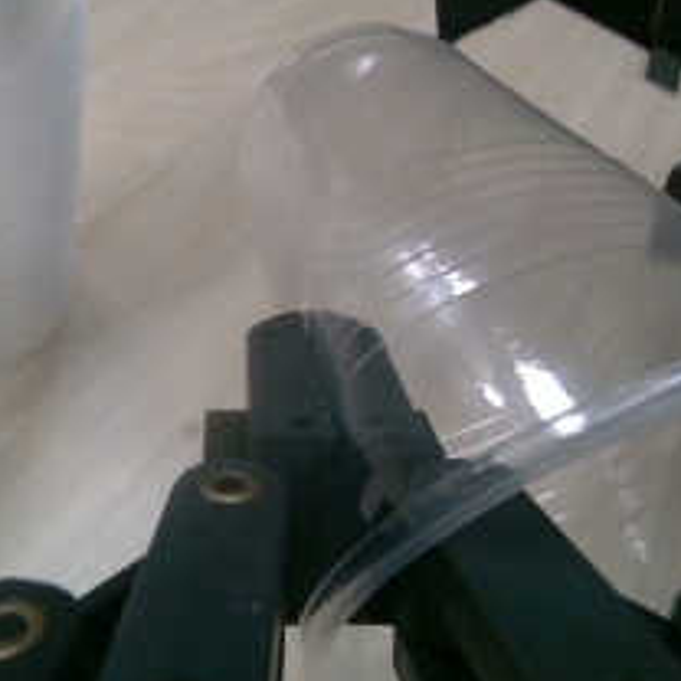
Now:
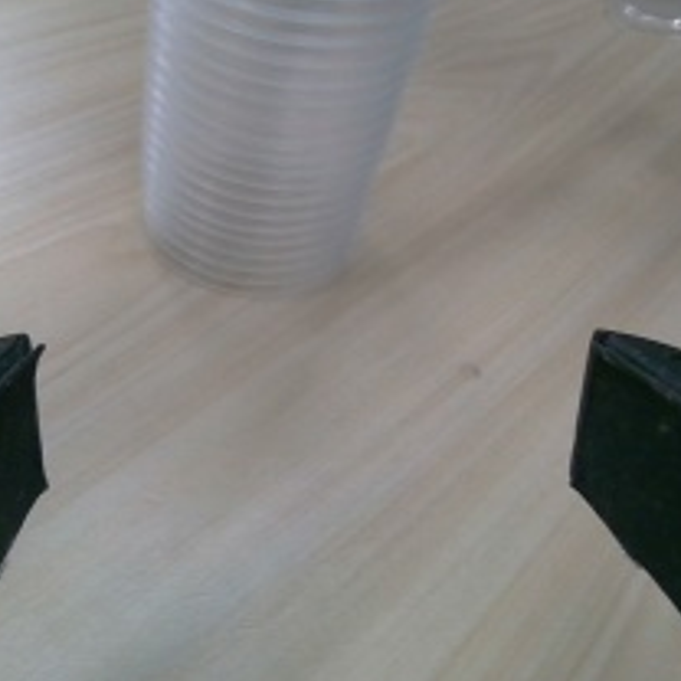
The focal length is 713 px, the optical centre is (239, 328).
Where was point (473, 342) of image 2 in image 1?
[195, 396]
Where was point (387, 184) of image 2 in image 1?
[115, 218]
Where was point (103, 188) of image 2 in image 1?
out of view
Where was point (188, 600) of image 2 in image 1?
out of view
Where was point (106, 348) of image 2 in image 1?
out of view
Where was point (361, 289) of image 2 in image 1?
[78, 350]
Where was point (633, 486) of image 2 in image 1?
on the gripper
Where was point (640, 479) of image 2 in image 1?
on the gripper
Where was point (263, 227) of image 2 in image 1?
out of view
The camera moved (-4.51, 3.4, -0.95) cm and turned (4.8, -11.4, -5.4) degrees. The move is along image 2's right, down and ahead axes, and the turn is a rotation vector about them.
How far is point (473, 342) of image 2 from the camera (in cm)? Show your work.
Same point in image 1: (195, 396)
Lens distortion: small
Corrected for the turn = (195, 396) rotated by (-4.8, 11.4, 5.4) degrees = (328, 460)
Disparity in x = 328 - 473 = -145 px
Pixels from centre = 328 - 239 = 89 px
Depth = (focal length * move right - pixels from centre * move ahead) / disparity = (713 * (-4.51) - 89 * (-0.95)) / (-145) = (-3215.63 - (-84.55)) / (-145) = -3131.08 / (-145) = 21.6 cm
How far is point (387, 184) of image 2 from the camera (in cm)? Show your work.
Same point in image 1: (115, 218)
Lens distortion: small
Corrected for the turn = (115, 218) rotated by (-4.8, 11.4, 5.4) degrees = (266, 275)
Disparity in x = 266 - 387 = -121 px
Pixels from centre = 266 - 239 = 27 px
Depth = (focal length * move right - pixels from centre * move ahead) / disparity = (713 * (-4.51) - 27 * (-0.95)) / (-121) = (-3215.63 - (-25.65)) / (-121) = -3189.98 / (-121) = 26.4 cm
